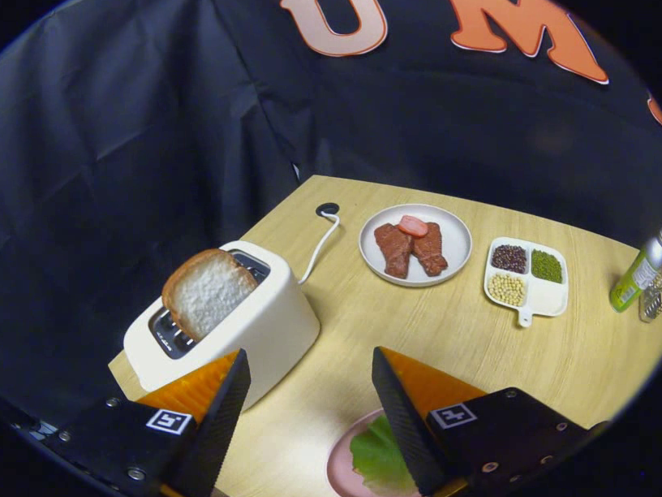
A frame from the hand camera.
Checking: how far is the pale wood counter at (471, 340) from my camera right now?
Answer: The pale wood counter at (471, 340) sits about 31.2 cm away.
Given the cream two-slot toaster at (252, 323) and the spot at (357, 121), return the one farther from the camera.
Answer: The spot at (357, 121) sits farther back.
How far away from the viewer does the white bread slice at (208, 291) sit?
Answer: About 22.4 cm from the camera.
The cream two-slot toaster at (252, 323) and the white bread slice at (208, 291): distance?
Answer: About 5.3 cm.
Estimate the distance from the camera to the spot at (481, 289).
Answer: That's 36.9 cm.
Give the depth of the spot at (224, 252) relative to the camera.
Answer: It's roughly 23.9 cm from the lens.
